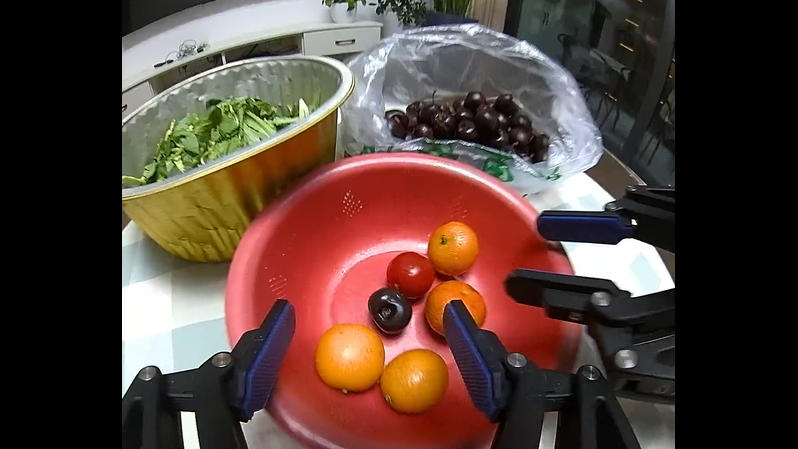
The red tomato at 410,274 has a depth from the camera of 168 mm.
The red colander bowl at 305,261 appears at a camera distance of 170 mm.
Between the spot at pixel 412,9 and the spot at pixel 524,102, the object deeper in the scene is the spot at pixel 412,9.
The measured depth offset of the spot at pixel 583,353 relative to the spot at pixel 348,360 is 42 mm.
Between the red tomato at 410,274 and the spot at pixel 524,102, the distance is 258 mm.
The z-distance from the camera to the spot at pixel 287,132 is 129 mm.
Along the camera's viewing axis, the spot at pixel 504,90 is 306 mm out.
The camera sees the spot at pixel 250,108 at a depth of 231 mm.
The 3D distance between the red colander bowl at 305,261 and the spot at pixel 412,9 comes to 1964 mm.
